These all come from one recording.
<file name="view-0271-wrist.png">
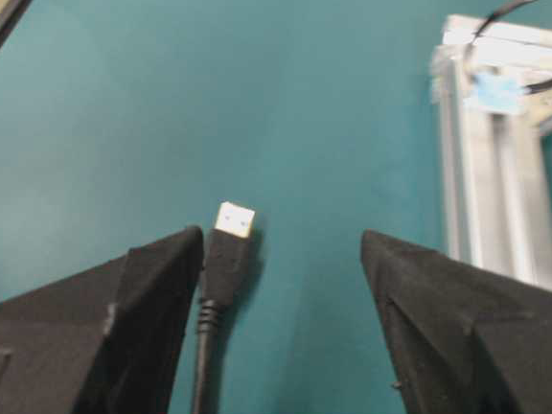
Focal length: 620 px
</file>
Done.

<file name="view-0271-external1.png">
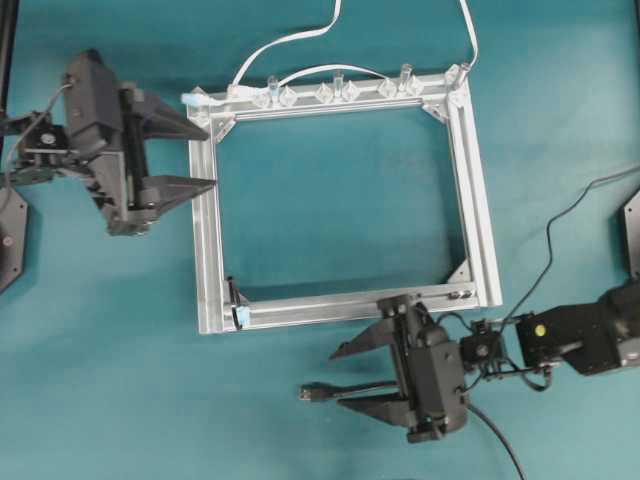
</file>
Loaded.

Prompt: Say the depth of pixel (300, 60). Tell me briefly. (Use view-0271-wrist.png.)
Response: Close to 0.280 m.

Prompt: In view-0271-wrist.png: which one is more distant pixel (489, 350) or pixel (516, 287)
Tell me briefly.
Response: It's pixel (516, 287).

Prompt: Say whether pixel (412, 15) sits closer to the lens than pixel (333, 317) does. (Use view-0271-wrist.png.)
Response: No.

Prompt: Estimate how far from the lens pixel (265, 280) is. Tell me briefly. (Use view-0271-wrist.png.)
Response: Roughly 0.214 m.

